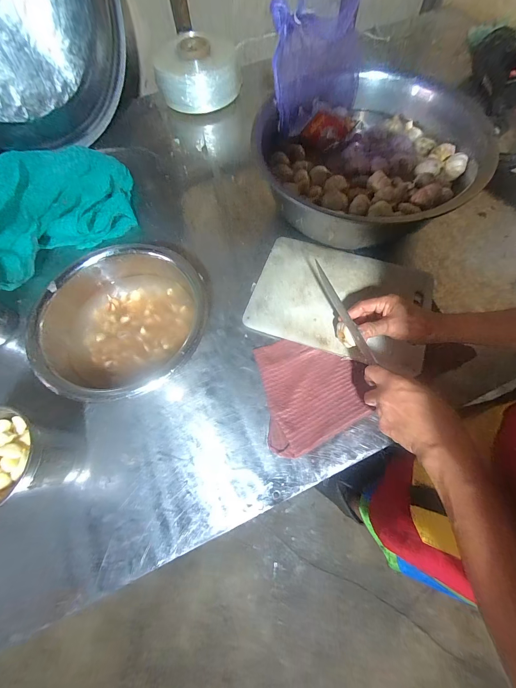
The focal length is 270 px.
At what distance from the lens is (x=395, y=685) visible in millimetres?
858

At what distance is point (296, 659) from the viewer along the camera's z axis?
2.917 feet

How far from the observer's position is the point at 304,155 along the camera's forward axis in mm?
571

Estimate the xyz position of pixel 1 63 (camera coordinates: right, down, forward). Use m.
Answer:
(-0.495, -0.542, 0.518)

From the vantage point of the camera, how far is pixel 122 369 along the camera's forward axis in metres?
0.483

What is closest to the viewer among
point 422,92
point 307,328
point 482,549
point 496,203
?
point 482,549

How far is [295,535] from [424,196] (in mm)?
1146

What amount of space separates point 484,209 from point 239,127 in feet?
2.319

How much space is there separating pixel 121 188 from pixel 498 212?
2.964ft

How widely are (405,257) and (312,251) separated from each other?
0.200m

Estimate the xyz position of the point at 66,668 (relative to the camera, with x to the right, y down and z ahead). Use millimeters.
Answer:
(-736, 1249, 1034)

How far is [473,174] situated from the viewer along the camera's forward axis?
1.690 feet

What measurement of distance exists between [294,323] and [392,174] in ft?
1.183

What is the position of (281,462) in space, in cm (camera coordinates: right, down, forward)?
(3.9, 19.7, 44.6)

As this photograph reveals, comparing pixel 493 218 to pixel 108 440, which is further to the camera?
pixel 493 218

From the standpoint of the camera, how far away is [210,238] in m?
0.652

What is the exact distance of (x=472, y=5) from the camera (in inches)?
36.98

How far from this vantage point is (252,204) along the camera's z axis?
67.4cm

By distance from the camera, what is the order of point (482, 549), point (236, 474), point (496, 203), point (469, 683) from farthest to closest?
point (469, 683) → point (496, 203) → point (236, 474) → point (482, 549)

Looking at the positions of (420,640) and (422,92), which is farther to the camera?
(420,640)

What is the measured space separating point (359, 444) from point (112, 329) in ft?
1.615

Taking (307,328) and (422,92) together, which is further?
(422,92)

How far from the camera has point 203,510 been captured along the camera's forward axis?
420mm
